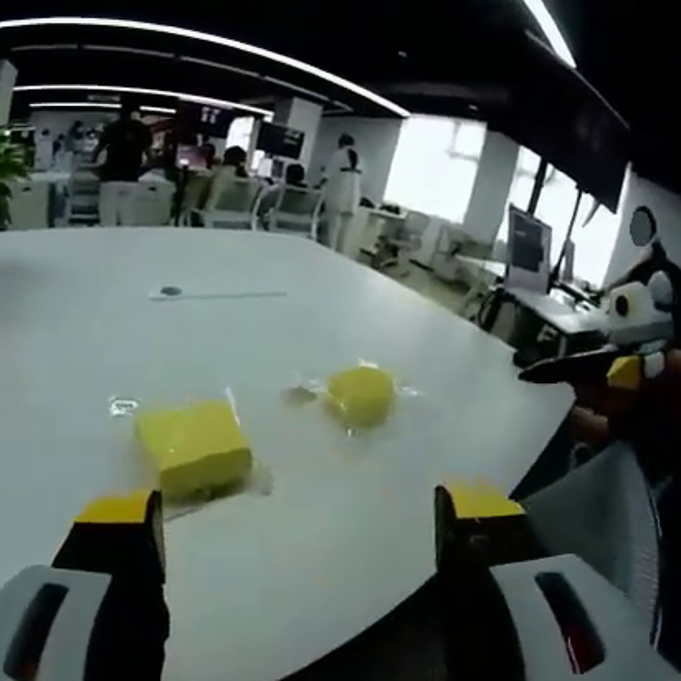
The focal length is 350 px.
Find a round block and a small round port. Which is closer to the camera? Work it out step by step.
Round block: at (362, 394), depth ≈ 39.0 cm
Small round port: at (169, 291), depth ≈ 62.3 cm
Comparison: 39.0 < 62.3
Closer to the camera: round block
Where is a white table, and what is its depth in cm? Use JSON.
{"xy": [12, 379], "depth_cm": 30.6}
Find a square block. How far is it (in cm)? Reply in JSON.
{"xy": [190, 445], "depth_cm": 26.0}
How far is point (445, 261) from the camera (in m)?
4.51
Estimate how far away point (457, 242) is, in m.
4.45
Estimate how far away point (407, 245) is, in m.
4.70
